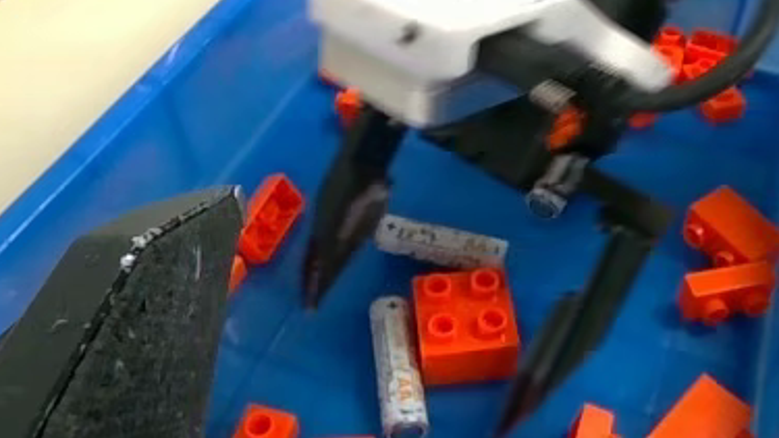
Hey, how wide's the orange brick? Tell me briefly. To grasp the orange brick, the gripper must open about 1.2 inches.
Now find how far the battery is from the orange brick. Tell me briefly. Going straight from the orange brick to the battery covers 1.1 inches.
